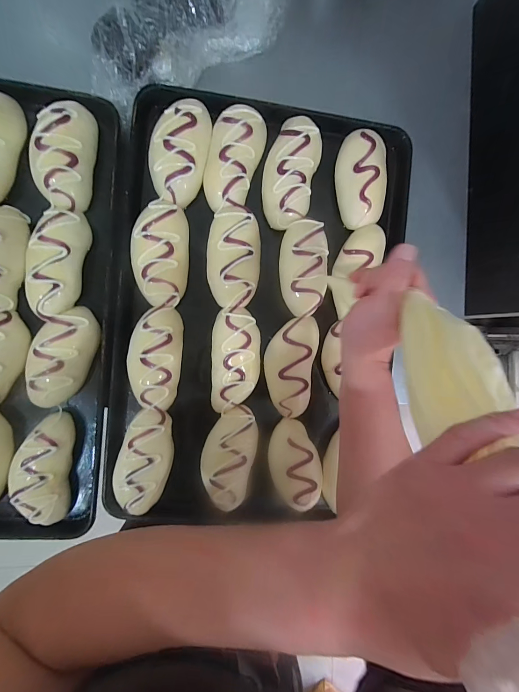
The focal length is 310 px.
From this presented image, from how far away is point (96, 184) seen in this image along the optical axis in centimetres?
43.1

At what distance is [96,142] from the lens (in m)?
0.43

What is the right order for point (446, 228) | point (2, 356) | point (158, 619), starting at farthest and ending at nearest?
point (446, 228), point (2, 356), point (158, 619)

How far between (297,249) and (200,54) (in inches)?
11.67

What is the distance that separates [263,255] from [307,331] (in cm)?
13.0

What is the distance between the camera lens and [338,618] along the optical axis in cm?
15.0

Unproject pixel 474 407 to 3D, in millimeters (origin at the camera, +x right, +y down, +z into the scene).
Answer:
(133, 38, 195)

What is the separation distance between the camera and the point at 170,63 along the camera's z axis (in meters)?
0.41

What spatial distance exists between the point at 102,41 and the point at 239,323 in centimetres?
38.0

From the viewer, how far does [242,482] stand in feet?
1.50

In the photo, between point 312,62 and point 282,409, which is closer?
point 282,409

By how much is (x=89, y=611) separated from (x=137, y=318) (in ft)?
1.10

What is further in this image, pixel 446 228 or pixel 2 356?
pixel 446 228

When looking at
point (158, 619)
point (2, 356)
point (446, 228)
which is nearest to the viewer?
point (158, 619)

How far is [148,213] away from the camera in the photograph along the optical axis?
420 millimetres

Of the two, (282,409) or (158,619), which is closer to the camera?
(158,619)

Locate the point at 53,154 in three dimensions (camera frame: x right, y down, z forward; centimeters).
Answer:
(-25.8, -24.0, 39.5)

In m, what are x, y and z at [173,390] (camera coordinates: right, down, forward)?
(-0.123, 0.063, 0.450)

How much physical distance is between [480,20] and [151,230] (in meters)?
0.75

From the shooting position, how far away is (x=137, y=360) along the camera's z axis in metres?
0.42

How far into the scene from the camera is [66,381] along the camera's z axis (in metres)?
0.42

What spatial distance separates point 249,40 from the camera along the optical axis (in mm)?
442

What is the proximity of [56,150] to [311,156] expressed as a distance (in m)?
0.33
